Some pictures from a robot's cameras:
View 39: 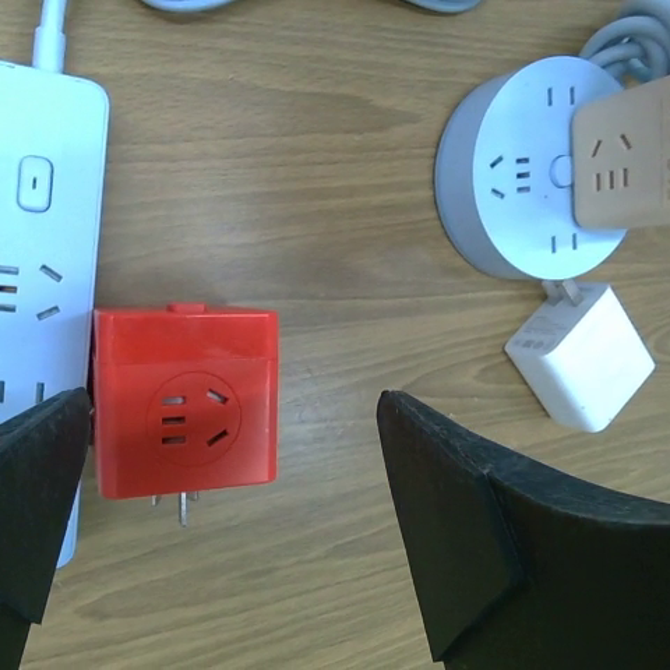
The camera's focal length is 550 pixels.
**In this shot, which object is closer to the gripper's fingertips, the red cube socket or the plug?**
red cube socket

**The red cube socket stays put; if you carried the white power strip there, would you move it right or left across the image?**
right

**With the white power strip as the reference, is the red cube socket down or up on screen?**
down

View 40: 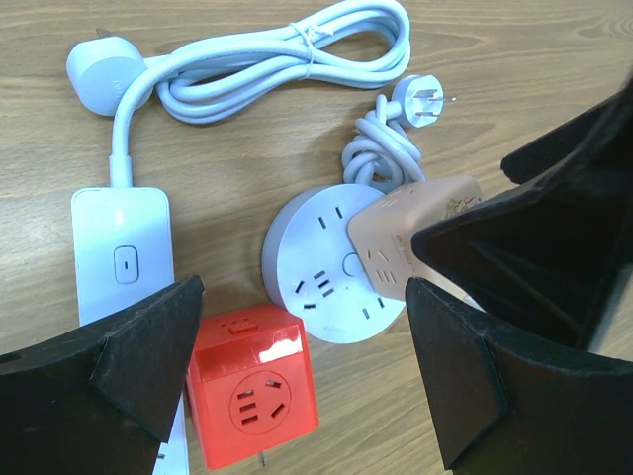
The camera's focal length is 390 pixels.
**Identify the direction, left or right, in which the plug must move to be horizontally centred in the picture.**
right

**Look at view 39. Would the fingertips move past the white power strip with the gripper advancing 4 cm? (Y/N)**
N

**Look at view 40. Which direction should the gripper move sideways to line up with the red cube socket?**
left

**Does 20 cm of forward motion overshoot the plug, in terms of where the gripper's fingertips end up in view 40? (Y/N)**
Y

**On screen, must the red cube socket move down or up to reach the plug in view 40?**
up

